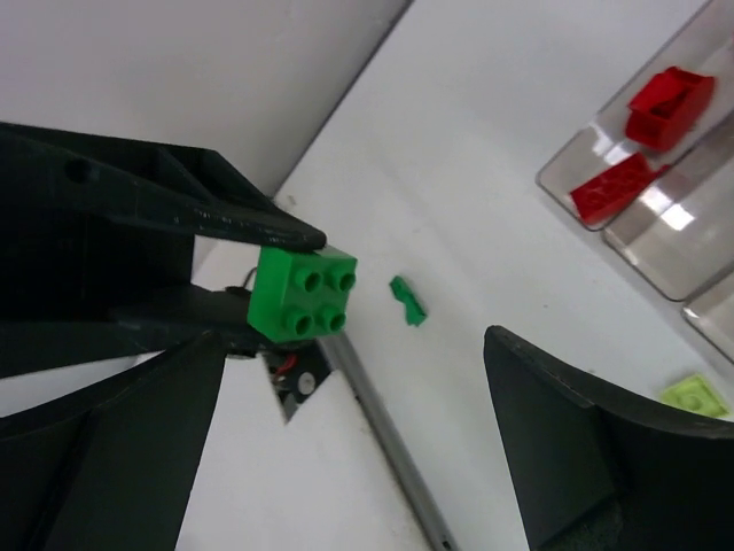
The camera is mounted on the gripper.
- Copying the photo's arrangement of the square green brick @ (694, 395) and the green lego @ (302, 289) onto a shelf, which side would the green lego @ (302, 289) occupy, right or left?
- Left.
- Which side edge of the image is the green lego @ (302, 289) not nearer to than the square green brick @ (694, 395), left or right?
- Right.
- When rendering a z-buffer whose values increase with distance from the camera, which has the smaller value, the green lego @ (302, 289) or the square green brick @ (694, 395)?
- The green lego.
- For a time-of-flight sensor at the lens, would the square green brick @ (694, 395) or the green lego @ (302, 289) return its echo later? Answer the green lego @ (302, 289) or the square green brick @ (694, 395).
- The square green brick.
